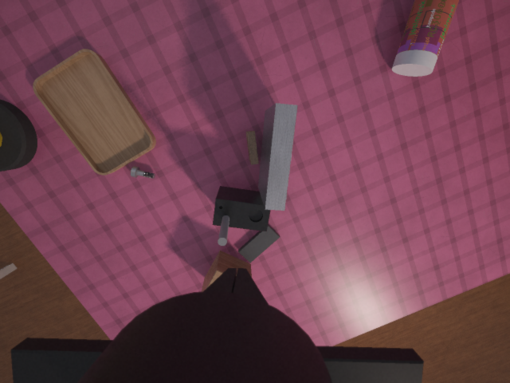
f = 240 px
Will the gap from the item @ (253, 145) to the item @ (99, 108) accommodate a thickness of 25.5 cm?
no
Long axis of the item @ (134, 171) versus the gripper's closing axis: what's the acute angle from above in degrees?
13
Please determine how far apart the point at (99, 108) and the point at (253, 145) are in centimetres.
20.6
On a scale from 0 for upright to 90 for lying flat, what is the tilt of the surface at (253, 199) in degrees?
1
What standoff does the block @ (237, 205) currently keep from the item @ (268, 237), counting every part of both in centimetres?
1.8
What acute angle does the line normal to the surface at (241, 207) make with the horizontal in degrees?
90
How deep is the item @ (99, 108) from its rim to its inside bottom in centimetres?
1.0
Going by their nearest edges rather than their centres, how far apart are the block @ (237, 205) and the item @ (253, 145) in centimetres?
4.5
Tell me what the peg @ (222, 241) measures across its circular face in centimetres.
0.9
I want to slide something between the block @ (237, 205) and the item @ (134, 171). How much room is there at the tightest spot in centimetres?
9.0
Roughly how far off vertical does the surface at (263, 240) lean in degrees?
90
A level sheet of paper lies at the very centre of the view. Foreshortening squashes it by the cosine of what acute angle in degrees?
15
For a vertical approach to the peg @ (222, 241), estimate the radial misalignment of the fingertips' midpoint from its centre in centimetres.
2.2
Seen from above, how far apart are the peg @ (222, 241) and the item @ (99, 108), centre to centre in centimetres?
20.1
